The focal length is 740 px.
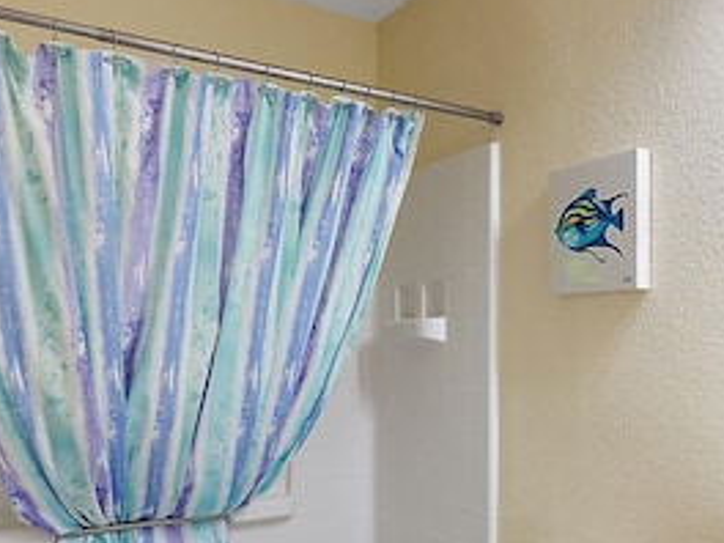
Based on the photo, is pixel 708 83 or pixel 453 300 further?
pixel 453 300

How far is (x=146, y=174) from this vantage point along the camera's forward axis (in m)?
1.81

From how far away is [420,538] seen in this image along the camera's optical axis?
2343 mm

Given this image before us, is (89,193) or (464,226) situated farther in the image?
(464,226)

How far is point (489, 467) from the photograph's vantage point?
6.59 feet

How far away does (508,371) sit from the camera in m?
1.98

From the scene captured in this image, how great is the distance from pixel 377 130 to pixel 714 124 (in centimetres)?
86

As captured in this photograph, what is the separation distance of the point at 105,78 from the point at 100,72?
0.05 ft

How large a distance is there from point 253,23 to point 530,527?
6.06 ft

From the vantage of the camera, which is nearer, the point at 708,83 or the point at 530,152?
the point at 708,83

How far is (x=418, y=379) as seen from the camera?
242cm

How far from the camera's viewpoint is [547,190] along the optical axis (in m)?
1.85

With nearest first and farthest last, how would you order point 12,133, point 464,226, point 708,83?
point 708,83 < point 12,133 < point 464,226

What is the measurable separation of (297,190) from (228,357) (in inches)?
17.1

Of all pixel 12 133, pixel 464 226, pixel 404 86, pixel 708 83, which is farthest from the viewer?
pixel 404 86

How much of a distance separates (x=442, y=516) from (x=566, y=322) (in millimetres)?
829

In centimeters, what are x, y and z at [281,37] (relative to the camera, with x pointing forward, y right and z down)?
(269, -23, -77)

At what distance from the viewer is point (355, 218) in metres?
1.94

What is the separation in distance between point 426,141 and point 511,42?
1.75 feet

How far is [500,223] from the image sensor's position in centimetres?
205

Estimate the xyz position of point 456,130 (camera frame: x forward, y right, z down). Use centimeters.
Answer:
(231, 31, -43)

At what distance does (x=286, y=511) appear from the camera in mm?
2494

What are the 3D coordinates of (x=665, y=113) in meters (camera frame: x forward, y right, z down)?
(1.50, 0.64, -0.33)
